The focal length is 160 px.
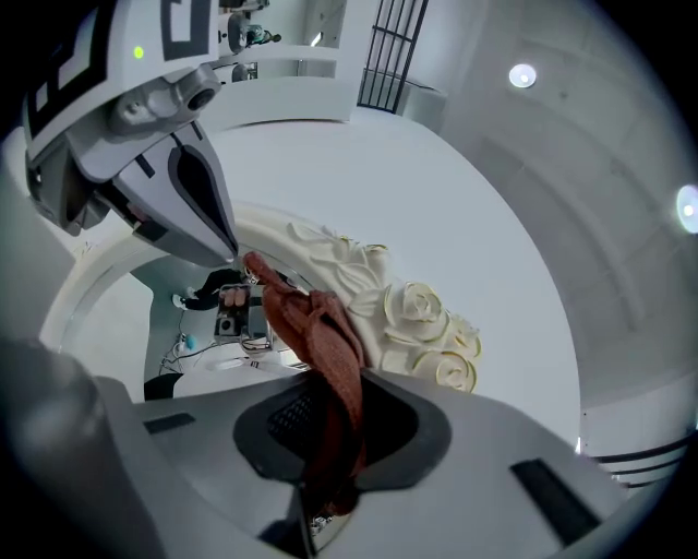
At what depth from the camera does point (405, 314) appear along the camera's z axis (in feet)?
0.367

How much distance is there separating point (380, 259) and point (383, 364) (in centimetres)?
8.1

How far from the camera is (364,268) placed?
13.6cm

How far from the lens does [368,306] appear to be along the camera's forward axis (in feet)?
0.417

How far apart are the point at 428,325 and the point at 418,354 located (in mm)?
20

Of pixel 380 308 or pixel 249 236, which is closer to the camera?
pixel 380 308

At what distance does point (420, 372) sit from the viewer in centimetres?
9.7

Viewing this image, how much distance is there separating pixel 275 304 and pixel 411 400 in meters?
0.098

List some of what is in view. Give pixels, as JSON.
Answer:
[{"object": "rust-red cloth", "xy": [313, 329]}]

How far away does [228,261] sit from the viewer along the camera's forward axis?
0.110 m

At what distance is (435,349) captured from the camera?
0.100m

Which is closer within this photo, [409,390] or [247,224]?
[409,390]

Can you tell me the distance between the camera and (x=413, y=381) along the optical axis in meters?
0.080

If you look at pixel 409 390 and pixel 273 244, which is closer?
pixel 409 390

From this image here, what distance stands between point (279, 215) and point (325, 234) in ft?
0.211

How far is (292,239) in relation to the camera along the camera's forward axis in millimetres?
158

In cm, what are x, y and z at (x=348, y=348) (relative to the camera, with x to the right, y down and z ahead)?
(0.0, 3.9, 9.8)

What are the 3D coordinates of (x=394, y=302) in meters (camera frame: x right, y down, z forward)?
(0.034, 0.014, 0.119)
